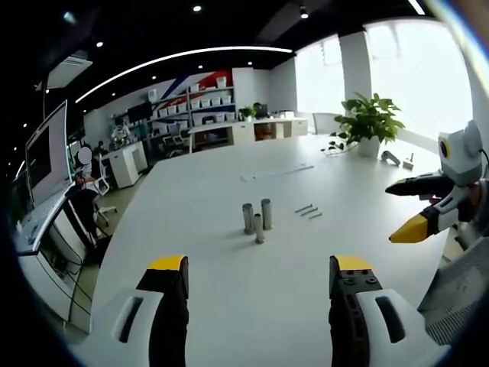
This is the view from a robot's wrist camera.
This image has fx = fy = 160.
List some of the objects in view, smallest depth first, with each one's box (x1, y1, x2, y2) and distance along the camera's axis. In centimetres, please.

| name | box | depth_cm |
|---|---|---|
| metal cylinder | [254, 213, 265, 244] | 29.4 |
| metal cylinder | [242, 203, 254, 235] | 29.7 |
| metal cylinder | [261, 199, 272, 230] | 30.5 |
| green potted plant | [329, 93, 405, 158] | 63.3 |
| computer monitor | [128, 102, 153, 122] | 275.6 |
| white cabinet | [231, 122, 255, 145] | 285.4 |
| green potted plant | [240, 106, 256, 122] | 311.6 |
| white storage bin | [177, 102, 187, 113] | 427.8 |
| white storage bin | [191, 99, 200, 110] | 431.0 |
| white storage bin | [216, 76, 227, 89] | 433.6 |
| white storage bin | [212, 96, 221, 106] | 446.7 |
| white storage bin | [222, 96, 232, 105] | 457.1 |
| white storage bin | [225, 112, 236, 122] | 479.4 |

